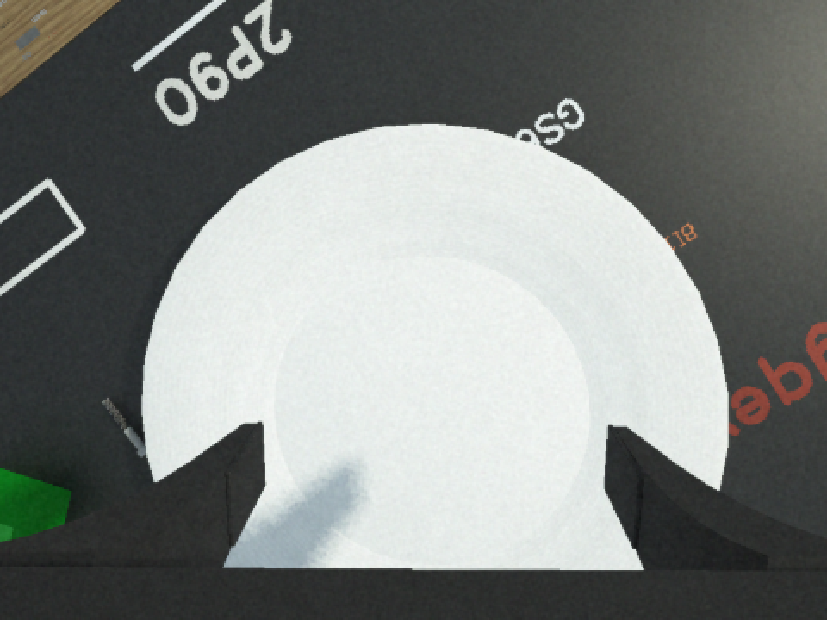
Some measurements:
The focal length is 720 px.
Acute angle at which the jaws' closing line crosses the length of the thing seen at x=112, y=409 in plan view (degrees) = 52 deg
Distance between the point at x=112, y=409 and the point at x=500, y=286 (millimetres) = 148 millimetres
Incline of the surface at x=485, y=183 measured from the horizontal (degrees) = 17 deg
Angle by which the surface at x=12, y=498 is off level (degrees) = 90 deg
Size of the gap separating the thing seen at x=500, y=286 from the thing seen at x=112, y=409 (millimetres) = 15 millimetres
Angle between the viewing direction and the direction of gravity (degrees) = 12 deg
